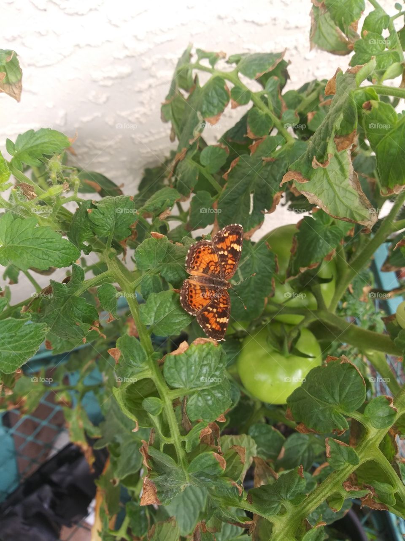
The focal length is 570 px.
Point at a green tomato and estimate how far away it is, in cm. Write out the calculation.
Pixel: (285, 290)
Opposite edges: (280, 227), (302, 319)
Apparent size = sqrt((302 - 280)^2 + (319 - 227)^2) = 95 px
Actual size ≈ 4.7 cm
Distance = focal length * actual size / apparent size = 570 * 4.7 / 95 = 28.2 cm
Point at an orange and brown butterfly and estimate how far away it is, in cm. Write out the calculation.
Pixel: (212, 280)
Opposite edges: (206, 334), (223, 228)
Apparent size = sqrt((223 - 206)^2 + (334 - 228)^2) = 107 px
Actual size ≈ 4.2 cm
Distance = focal length * actual size / apparent size = 570 * 4.2 / 107 = 22.4 cm
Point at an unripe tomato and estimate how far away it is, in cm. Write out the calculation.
Pixel: (276, 365)
Opposite edges: (240, 379), (319, 345)
Apparent size = sqrt((319 - 240)^2 + (379 - 345)^2) = 86 px
Actual size ≈ 4.0 cm
Distance = focal length * actual size / apparent size = 570 * 4.0 / 86 = 26.5 cm
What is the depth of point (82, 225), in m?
0.204
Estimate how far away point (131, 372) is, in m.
0.190
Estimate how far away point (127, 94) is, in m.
0.305
